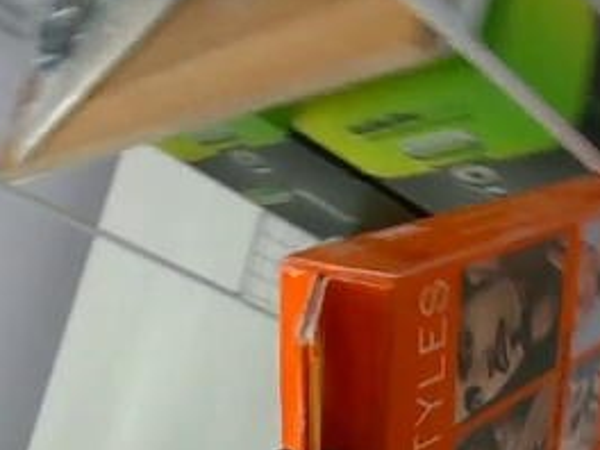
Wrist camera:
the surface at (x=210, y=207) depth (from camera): 76.7 cm
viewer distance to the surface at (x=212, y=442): 63.7 cm
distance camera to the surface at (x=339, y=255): 14.0 cm
